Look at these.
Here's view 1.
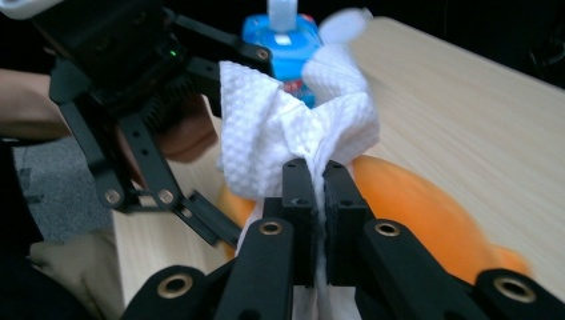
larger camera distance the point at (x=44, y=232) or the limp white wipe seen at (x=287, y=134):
The point at (x=44, y=232).
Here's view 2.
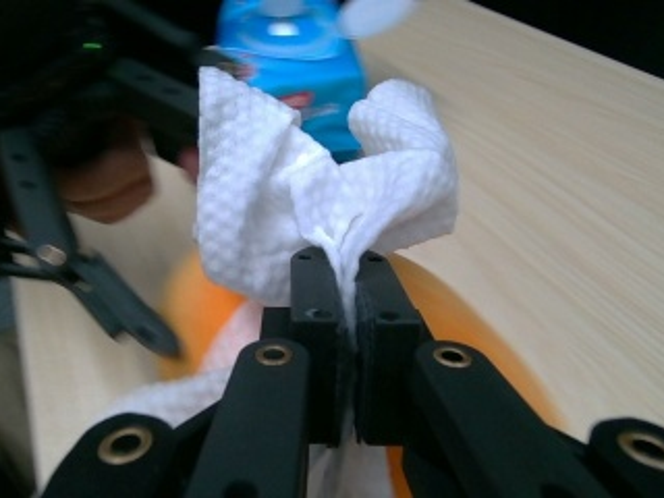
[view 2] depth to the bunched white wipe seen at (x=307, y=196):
10.1 centimeters.
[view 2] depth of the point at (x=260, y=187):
10.1 centimeters.
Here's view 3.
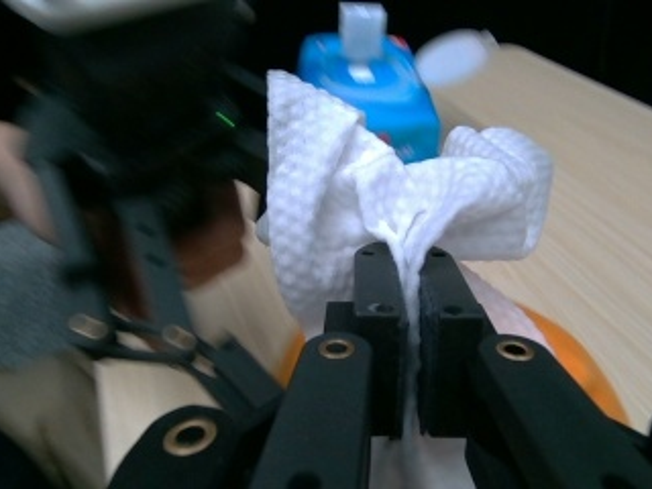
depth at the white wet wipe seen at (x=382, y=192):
9.9 centimeters.
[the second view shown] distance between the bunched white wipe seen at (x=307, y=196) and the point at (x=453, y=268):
20.1 centimeters.
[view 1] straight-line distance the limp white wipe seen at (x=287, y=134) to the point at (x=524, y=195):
29.4 centimeters.
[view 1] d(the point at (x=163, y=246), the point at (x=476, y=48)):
166.0 centimeters.
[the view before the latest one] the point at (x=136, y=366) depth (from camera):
22.3 centimeters.
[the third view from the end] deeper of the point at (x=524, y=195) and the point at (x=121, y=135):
The point at (x=524, y=195).
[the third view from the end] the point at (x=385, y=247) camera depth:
6.1 centimeters.
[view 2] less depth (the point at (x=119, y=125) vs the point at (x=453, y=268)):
The point at (x=119, y=125).
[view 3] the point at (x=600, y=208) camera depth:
35.1 centimeters.
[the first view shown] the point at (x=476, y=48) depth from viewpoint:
138.2 centimeters.
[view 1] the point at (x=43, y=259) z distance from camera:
31.7 centimeters.
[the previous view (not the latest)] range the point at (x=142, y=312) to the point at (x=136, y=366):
11.9 centimeters.
